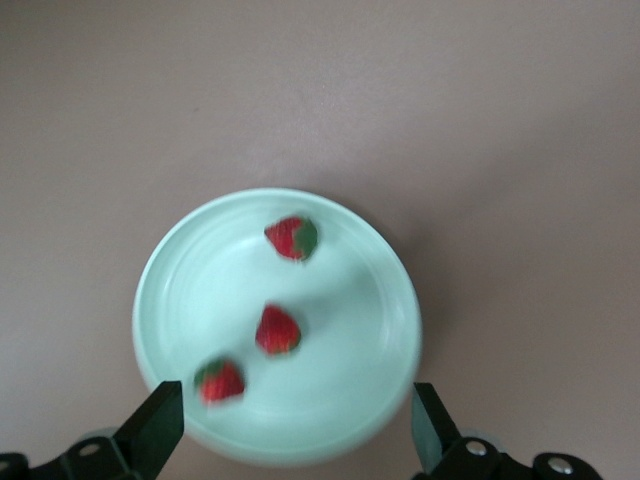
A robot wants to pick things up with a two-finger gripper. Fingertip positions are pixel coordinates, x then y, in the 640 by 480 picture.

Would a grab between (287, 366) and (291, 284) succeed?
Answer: Yes

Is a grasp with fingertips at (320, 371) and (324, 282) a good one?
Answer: No

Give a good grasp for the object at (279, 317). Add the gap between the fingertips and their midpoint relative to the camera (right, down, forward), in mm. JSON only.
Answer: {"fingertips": [[247, 312], [315, 338]], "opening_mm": 53, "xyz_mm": [-30, 60, 284]}

